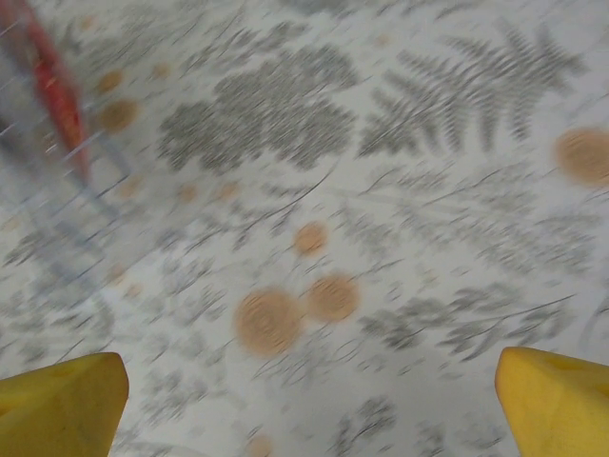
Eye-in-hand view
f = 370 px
Quick one: depth of the spot at (264, 229)? Report lengths in meters. Digits only.
0.236

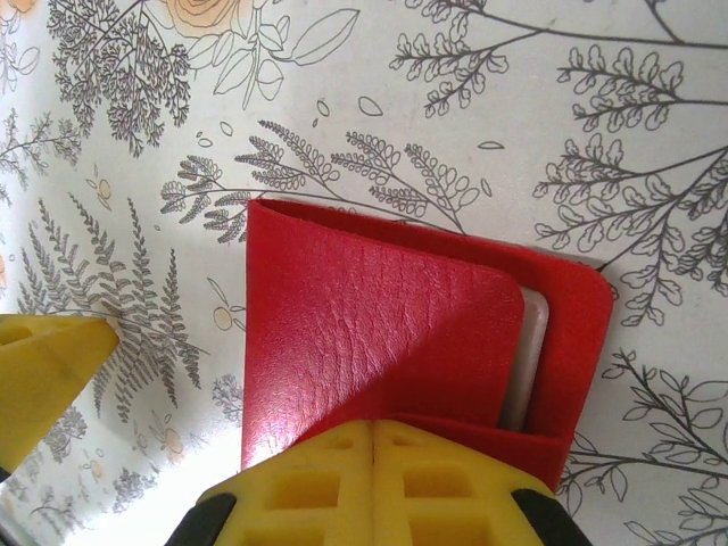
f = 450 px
Quick one: depth of the spot at (642, 96)? Report lengths in meters. Digits only.
0.072

